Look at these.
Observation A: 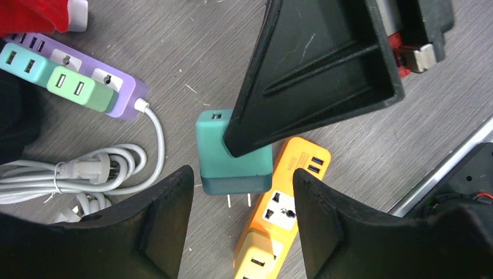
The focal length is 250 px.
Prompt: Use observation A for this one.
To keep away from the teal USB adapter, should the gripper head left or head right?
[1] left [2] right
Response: 2

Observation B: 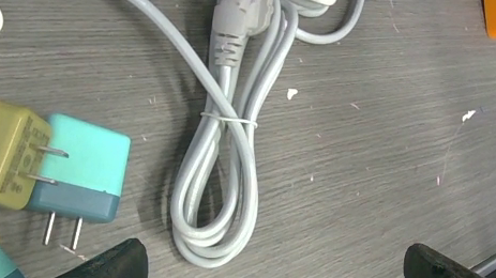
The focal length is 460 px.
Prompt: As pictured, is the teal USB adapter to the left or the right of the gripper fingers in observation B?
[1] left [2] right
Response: 1

